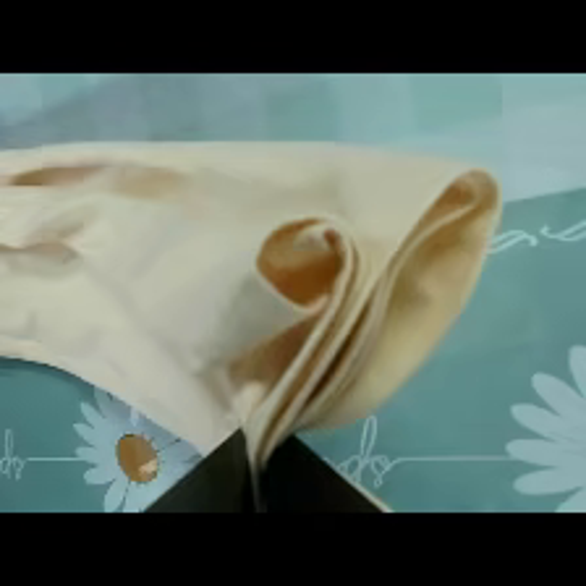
I wonder if point (524, 289) is further away from the camera than point (27, 103). (yes/no)
No

I wonder if point (487, 116) is further away from the camera than point (406, 425). (yes/no)
No

Guess how far point (367, 103) is from the lens. No need to be exact.
From the look of it, point (367, 103) is 31 centimetres from the camera.

What is the depth value of point (448, 388)? No need to be exact.
Looking through the camera, point (448, 388) is about 33 centimetres away.

